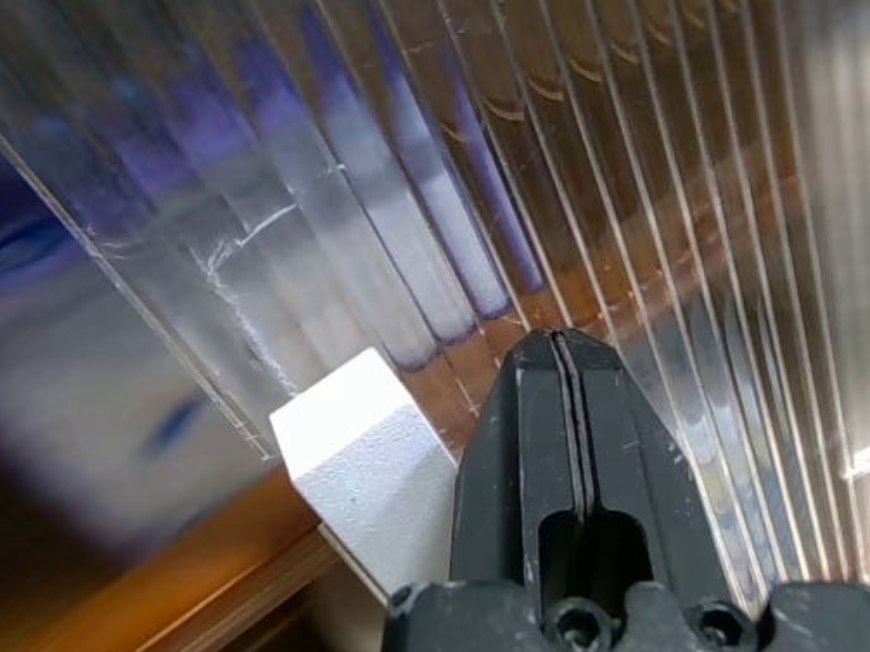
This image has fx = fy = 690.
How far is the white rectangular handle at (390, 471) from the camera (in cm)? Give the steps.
Actual size ≈ 1.9 cm
Edges: (322, 518), (439, 438)
Apparent size = √((439 - 322)² + (518 - 438)²) = 142 px
Distance from the camera = focal length · actual size / apparent size = 690 · 1.9 / 142 = 9.2 cm
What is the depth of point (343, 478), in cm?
9.2
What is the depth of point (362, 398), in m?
0.098
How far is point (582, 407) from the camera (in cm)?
8.4
